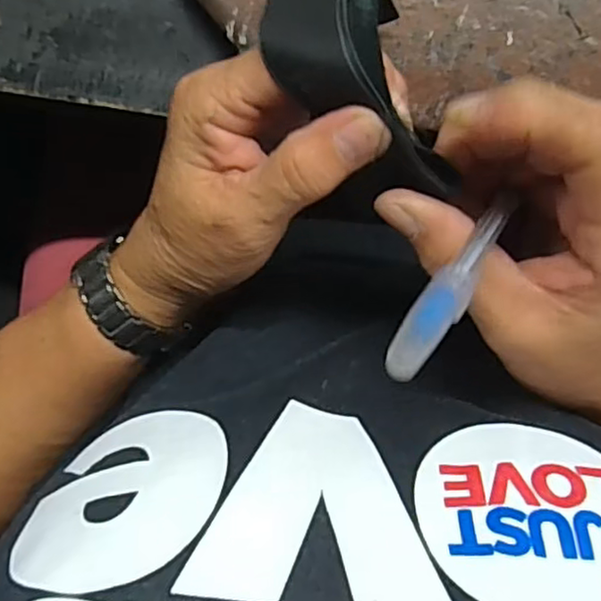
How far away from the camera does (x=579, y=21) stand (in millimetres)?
274

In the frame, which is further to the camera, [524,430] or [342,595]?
[524,430]

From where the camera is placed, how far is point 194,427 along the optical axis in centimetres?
21.6

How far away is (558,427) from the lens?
0.23m

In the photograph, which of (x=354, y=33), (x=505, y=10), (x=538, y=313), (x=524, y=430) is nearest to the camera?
(x=354, y=33)

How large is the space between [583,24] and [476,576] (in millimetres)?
230

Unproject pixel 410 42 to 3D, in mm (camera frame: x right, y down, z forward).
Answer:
(49, -114, 271)

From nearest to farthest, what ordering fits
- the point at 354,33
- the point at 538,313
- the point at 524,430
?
1. the point at 354,33
2. the point at 538,313
3. the point at 524,430

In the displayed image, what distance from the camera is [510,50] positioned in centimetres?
27.5

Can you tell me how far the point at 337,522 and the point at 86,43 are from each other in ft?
0.74

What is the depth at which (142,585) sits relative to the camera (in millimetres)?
175

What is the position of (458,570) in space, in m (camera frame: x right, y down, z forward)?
(0.044, 0.073, 0.191)

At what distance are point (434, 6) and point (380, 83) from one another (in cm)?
11.5

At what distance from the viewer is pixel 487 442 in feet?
0.73

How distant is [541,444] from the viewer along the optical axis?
221 mm

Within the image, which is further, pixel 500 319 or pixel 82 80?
pixel 82 80

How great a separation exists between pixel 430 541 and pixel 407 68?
7.37 inches

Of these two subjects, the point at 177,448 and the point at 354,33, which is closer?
the point at 354,33

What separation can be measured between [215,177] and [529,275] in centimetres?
10.8

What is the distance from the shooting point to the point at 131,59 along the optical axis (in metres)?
0.28

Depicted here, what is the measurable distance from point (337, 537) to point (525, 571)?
5.2cm

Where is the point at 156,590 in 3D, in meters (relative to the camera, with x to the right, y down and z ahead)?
(-0.035, 0.070, 0.174)

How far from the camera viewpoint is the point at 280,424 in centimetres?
21.5
